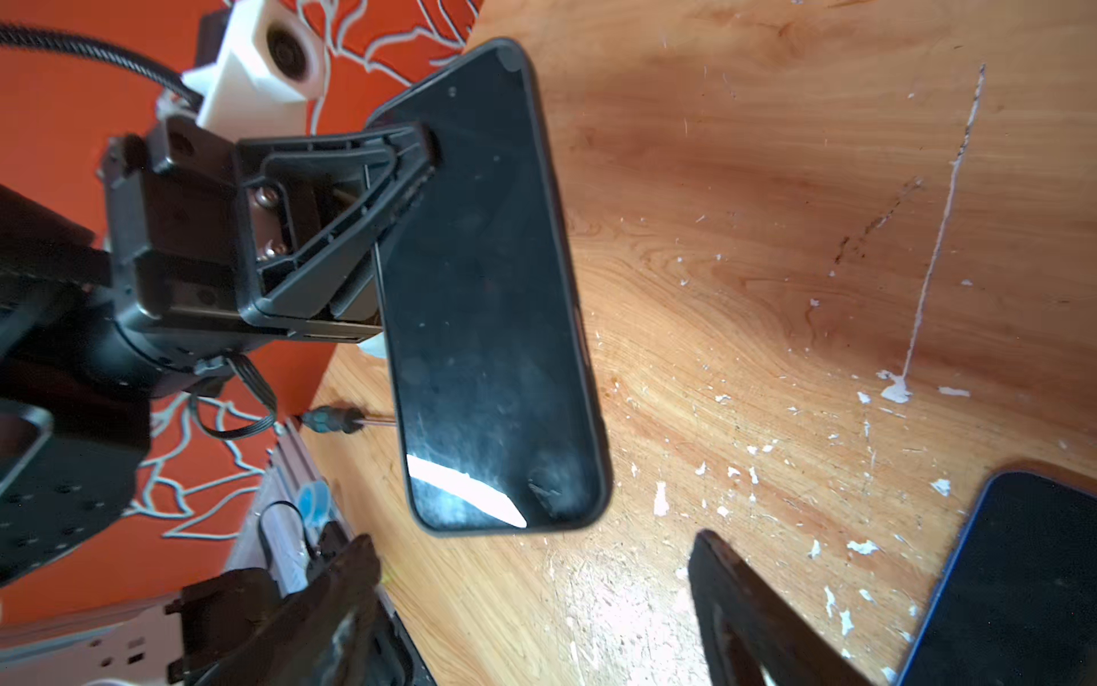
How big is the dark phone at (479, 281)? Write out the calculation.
Physical size: about 14.2 cm
Edges: (449, 66), (515, 529)
Size in pixels = sqrt((515 - 449)^2 + (529 - 66)^2) = 468 px
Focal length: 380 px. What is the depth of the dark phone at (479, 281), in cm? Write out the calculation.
Depth = focal length * physical size / size in pixels = 380 * 14.2 / 468 = 11.5 cm
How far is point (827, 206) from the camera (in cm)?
23.8
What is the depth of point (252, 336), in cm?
14.9
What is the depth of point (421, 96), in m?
0.136
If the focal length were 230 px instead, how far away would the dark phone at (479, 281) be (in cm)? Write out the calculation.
Depth = focal length * physical size / size in pixels = 230 * 14.2 / 468 = 7.0 cm
